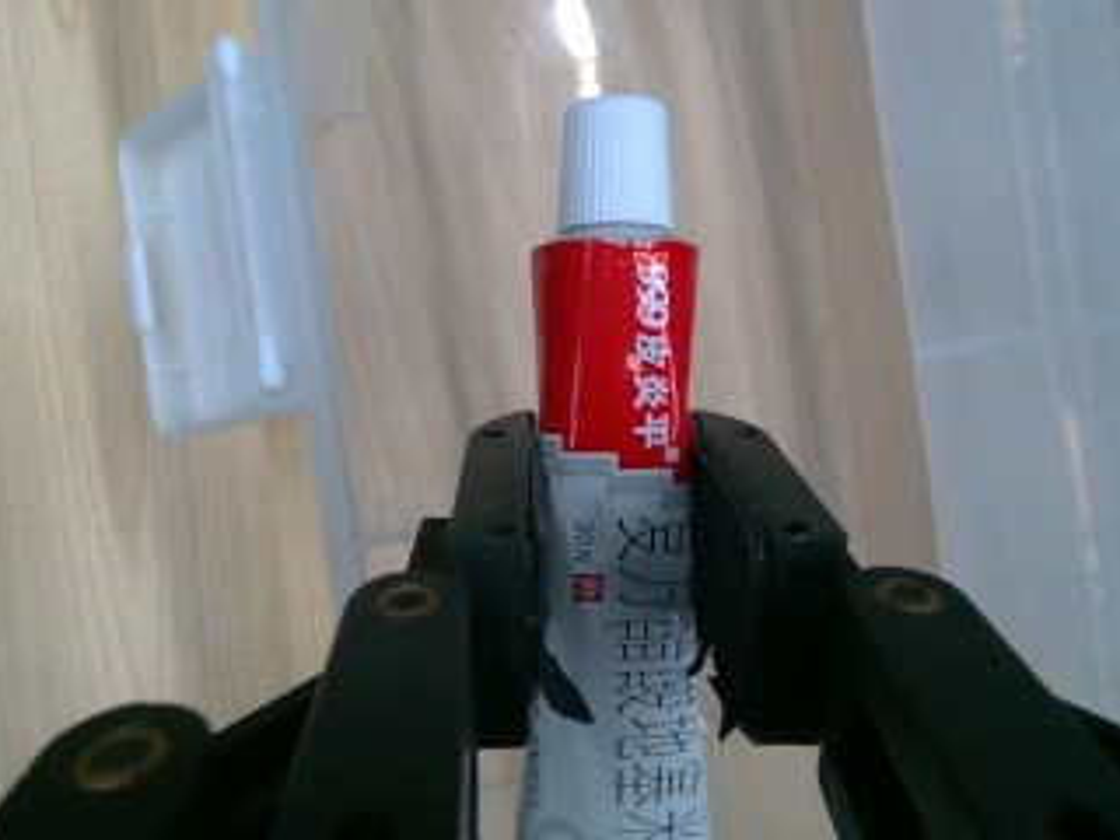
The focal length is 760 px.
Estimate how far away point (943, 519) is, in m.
0.282
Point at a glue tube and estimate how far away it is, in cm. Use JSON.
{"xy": [617, 771], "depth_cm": 8.7}
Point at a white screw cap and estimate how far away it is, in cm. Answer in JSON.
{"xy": [617, 148], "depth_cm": 8.4}
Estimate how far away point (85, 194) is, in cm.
21.3
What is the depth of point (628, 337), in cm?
8.5
